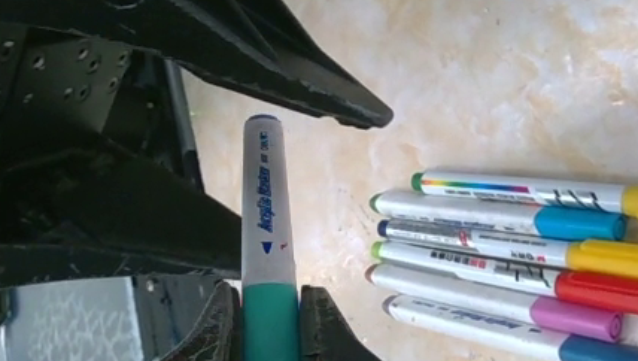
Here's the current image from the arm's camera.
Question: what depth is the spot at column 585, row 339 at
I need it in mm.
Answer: 235 millimeters

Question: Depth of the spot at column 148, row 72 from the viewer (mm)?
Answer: 531 millimeters

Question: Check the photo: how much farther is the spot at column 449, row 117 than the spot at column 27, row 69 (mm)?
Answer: 145 millimeters

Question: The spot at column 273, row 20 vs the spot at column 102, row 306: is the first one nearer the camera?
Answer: yes

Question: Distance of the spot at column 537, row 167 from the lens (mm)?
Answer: 265 millimeters

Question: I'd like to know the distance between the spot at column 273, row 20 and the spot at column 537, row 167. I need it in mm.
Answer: 137 millimeters

